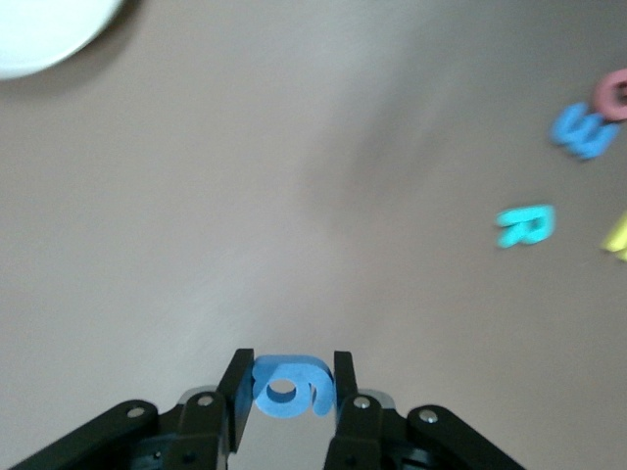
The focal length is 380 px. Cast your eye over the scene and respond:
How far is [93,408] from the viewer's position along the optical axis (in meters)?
0.319

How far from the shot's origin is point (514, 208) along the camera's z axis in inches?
10.94

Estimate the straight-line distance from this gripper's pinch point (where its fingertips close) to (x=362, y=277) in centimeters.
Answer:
13.9

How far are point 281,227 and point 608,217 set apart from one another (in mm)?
242

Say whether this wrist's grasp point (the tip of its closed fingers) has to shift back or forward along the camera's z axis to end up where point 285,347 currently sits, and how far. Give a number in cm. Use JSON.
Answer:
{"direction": "forward", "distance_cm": 13.9}

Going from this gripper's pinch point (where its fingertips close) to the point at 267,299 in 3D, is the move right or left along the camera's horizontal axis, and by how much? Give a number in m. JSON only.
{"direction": "left", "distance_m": 0.028}

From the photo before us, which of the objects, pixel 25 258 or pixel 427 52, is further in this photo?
pixel 25 258

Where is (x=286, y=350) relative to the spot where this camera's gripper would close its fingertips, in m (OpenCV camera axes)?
(-0.014, 0.027, 0.140)

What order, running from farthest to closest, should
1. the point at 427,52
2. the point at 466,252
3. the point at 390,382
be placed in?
1. the point at 390,382
2. the point at 466,252
3. the point at 427,52

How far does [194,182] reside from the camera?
281 millimetres

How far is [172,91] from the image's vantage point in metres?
0.269

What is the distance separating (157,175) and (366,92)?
16.4 cm

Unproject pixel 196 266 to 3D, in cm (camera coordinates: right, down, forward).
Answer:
(-9.3, 2.1, 29.3)

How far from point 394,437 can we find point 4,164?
0.330 meters

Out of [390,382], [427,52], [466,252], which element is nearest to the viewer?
[427,52]

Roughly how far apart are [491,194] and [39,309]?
363 millimetres

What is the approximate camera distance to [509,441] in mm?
314

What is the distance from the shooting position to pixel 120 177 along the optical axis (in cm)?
28.2

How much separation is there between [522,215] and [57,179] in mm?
344

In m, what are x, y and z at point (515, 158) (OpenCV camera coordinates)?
(0.143, -0.058, 0.272)

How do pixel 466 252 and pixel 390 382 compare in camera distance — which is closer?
pixel 466 252

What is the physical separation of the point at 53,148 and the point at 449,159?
0.291m

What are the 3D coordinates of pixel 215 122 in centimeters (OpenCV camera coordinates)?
(-7.3, -8.4, 27.2)

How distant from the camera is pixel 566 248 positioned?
28.3 cm

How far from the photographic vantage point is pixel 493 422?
1.022 feet

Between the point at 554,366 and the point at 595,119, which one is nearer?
the point at 595,119

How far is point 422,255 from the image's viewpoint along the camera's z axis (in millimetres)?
286
